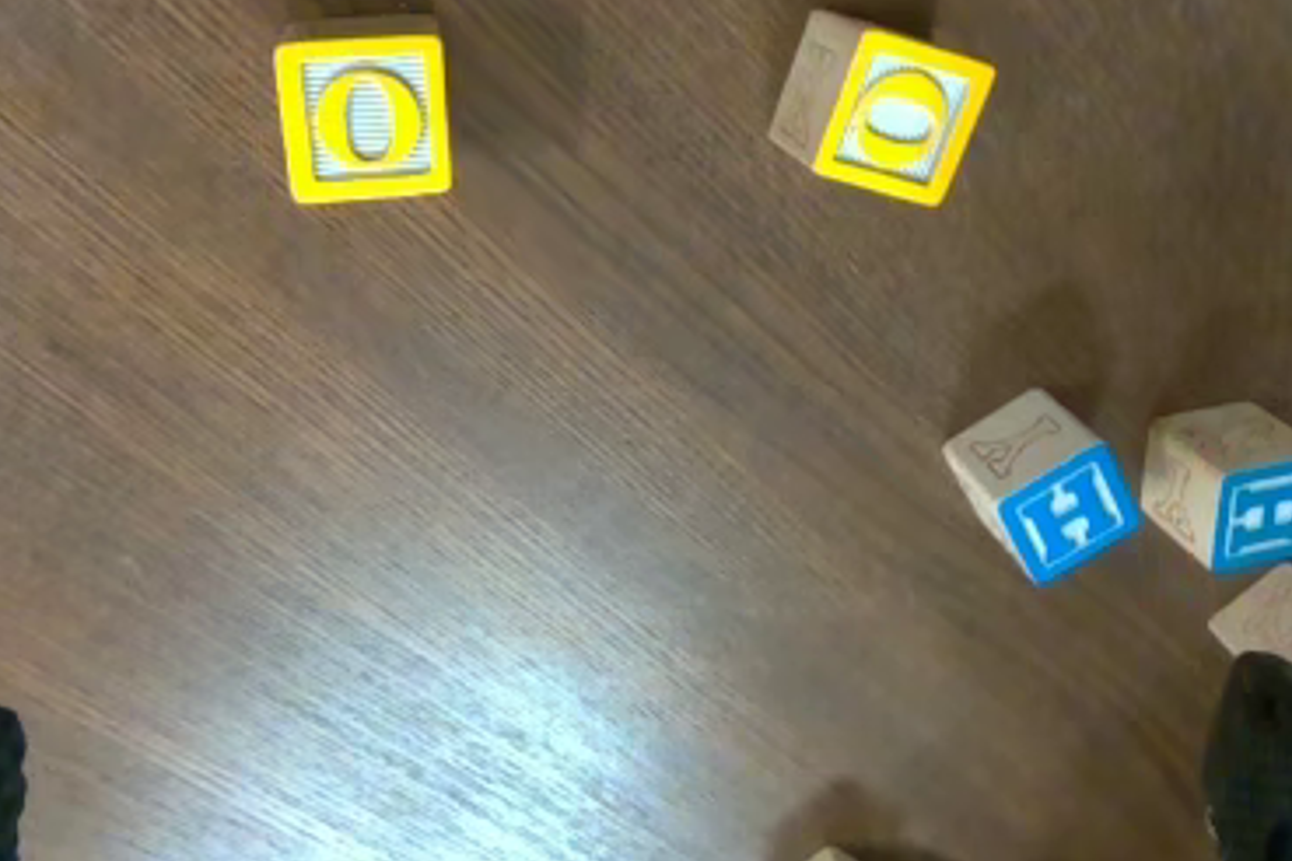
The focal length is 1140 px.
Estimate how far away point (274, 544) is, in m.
0.279
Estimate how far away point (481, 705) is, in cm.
30.8
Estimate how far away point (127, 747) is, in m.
0.296
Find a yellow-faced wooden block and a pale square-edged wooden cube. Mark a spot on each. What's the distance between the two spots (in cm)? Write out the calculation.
Yellow-faced wooden block: at (355, 64), depth ≈ 20.7 cm
Pale square-edged wooden cube: at (1234, 488), depth ≈ 27.8 cm
Difference in the image plane ≈ 22.0 cm
Depth difference = 27.8 - 20.7 = 7.1 cm
Total distance = √(difference in the image plane² + depth difference²) = √(22.0² + 7.1²) = 23.1 cm
